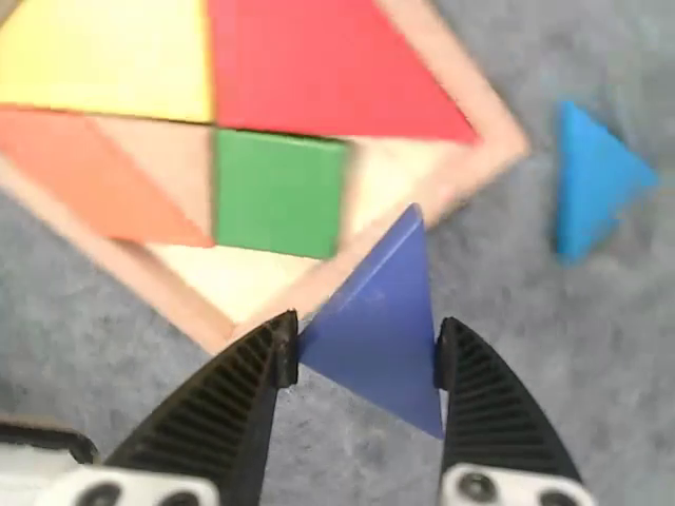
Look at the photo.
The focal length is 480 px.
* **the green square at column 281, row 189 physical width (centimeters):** 3.7
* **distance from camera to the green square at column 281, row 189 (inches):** 5.5
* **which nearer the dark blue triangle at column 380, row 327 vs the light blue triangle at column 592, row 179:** dark blue triangle
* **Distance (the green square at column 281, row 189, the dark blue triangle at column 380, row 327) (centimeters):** 5.1
